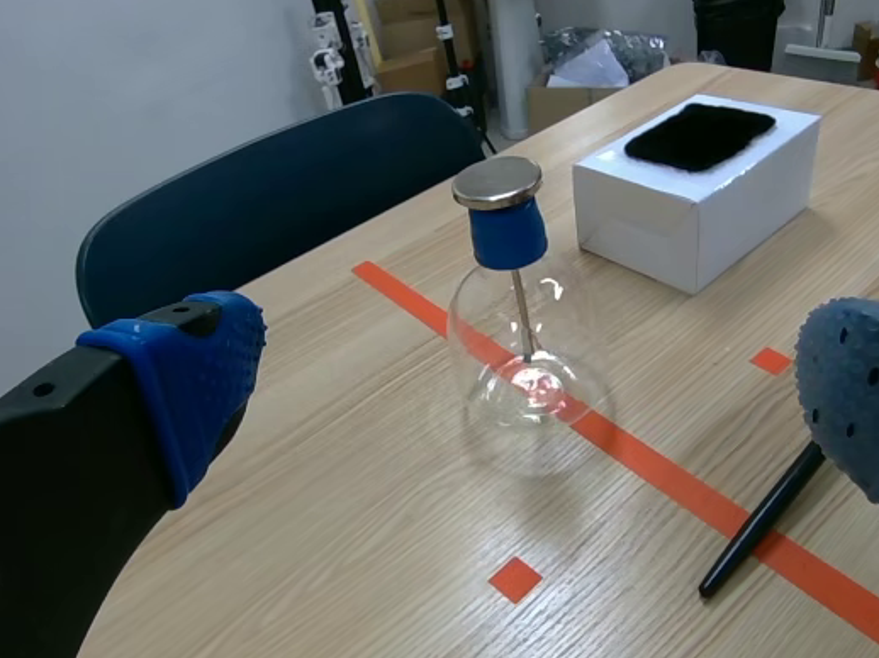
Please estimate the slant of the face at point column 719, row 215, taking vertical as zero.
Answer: 1°.
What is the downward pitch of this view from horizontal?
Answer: 38°.
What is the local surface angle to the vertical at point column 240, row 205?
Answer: 37°.
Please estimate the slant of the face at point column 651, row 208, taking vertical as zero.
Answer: 0°.
